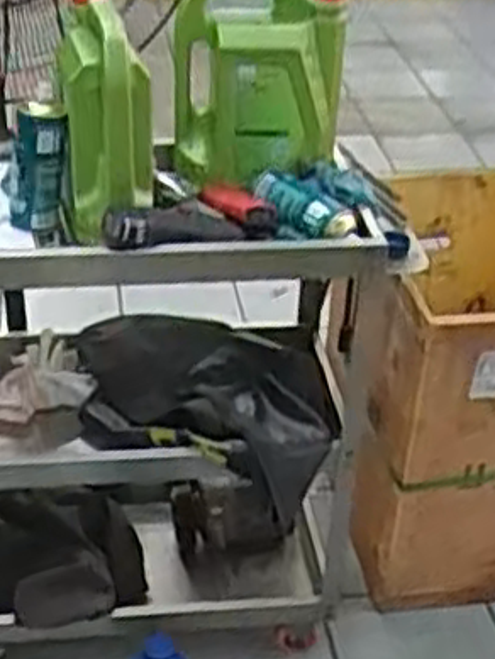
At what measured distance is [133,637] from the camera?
5.755 ft

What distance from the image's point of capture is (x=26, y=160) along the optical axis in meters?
1.412

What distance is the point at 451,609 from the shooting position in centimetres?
198.7

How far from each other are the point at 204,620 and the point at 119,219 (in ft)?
2.473

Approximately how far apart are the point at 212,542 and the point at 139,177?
739 mm

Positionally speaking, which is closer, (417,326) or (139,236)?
(139,236)

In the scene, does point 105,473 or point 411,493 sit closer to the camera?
point 105,473

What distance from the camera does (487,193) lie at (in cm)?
220.1

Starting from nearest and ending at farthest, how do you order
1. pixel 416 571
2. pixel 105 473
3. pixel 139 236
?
pixel 139 236
pixel 105 473
pixel 416 571

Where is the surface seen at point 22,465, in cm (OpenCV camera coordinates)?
(-32.3, 19.5, 153.9)

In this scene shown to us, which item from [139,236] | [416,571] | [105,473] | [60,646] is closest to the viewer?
[139,236]

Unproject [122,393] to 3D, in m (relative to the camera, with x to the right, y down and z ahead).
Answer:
(-0.206, 0.107, 1.785)

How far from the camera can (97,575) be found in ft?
5.726

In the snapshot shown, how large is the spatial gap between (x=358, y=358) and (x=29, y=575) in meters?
0.648

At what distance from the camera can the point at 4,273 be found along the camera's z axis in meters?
1.392

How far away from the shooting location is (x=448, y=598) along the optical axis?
1977 mm

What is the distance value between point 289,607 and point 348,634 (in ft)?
0.532

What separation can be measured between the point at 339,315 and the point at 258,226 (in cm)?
36.7

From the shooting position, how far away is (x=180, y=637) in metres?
1.788

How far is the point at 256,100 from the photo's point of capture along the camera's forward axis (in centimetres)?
155.8

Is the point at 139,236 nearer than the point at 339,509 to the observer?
Yes

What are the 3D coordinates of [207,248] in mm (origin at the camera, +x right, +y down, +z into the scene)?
(-52, -104, 1425)

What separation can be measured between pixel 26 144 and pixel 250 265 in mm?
327
